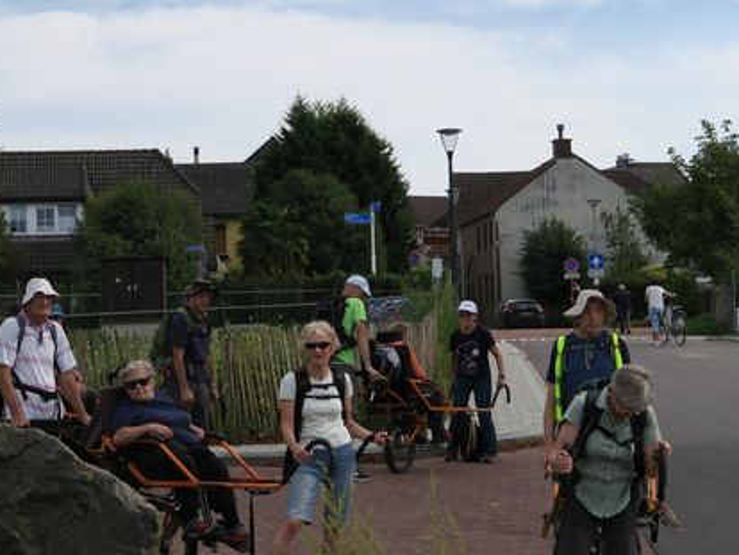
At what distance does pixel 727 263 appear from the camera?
52508 mm

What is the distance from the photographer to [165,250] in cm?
5615

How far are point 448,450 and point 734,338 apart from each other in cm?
2678

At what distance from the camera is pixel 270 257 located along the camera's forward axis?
6117cm

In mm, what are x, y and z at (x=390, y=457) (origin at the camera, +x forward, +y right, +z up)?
(15260, 191, -1683)

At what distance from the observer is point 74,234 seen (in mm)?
61295

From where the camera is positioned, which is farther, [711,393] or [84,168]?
[84,168]

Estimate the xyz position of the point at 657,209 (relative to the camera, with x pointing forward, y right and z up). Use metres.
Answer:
(63.44, 11.16, 2.63)

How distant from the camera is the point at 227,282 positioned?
1980 inches

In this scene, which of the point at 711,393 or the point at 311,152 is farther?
the point at 311,152

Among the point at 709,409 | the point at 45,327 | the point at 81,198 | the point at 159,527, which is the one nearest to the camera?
the point at 159,527

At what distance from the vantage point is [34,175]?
237ft

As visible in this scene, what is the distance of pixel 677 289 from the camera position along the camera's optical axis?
215 feet

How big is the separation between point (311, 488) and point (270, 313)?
33.8 m

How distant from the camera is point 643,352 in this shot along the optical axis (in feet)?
118

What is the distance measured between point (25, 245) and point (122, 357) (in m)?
52.7

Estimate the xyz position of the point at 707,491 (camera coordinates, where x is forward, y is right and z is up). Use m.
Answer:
(13.53, 2.78, -1.76)

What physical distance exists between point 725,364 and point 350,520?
2274cm

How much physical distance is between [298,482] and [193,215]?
5366 centimetres

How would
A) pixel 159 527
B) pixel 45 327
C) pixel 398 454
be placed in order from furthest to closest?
pixel 398 454, pixel 45 327, pixel 159 527

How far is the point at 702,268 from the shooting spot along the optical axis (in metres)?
63.1

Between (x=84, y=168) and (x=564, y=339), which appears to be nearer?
(x=564, y=339)

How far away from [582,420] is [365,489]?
23.1 feet
